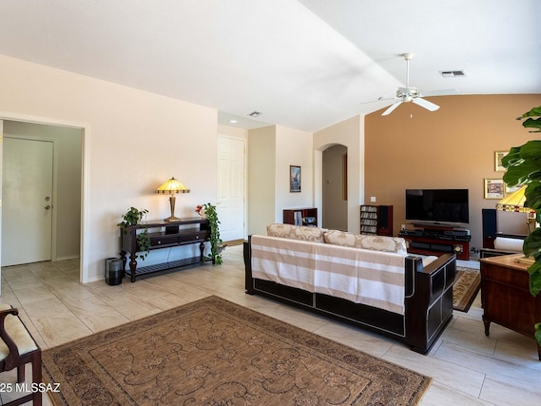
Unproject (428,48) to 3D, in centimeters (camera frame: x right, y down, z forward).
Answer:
(199, -194, 374)

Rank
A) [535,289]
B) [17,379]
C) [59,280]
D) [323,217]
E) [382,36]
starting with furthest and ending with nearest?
[323,217], [59,280], [382,36], [17,379], [535,289]

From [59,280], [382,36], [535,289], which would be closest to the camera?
[535,289]

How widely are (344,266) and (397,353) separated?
2.52ft

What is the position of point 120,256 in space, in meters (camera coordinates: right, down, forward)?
(-2.18, 0.77, 4.50)

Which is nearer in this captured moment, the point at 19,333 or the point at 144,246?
the point at 19,333

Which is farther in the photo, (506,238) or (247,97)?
(247,97)

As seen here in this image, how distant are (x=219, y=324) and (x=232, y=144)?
4.94 m

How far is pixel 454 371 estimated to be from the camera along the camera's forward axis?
209cm

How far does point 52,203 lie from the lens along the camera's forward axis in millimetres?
5437

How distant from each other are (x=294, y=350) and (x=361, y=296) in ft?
2.38

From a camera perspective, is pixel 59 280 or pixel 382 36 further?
pixel 59 280

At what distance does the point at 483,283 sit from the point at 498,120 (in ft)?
14.0

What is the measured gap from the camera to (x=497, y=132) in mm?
5408

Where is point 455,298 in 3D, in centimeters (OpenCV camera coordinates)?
(220, 113, 351)

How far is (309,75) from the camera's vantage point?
15.8ft

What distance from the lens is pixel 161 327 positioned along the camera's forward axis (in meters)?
2.81

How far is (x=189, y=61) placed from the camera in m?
3.96

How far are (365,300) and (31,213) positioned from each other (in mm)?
5524

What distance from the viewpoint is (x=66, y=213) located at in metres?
5.58

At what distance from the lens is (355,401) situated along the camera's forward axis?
5.86ft

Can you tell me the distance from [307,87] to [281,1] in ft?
7.16

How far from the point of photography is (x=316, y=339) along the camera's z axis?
252cm
